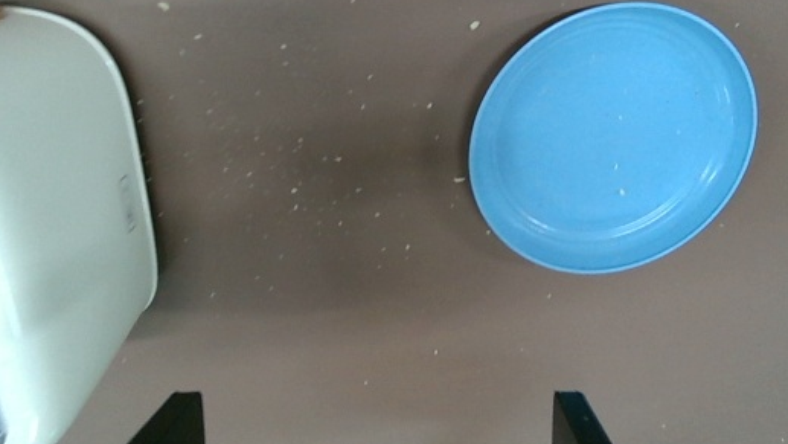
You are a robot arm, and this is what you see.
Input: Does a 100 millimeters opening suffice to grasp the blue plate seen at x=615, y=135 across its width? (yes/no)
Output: no
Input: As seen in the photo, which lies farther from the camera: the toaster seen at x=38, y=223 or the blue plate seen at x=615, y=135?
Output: blue plate
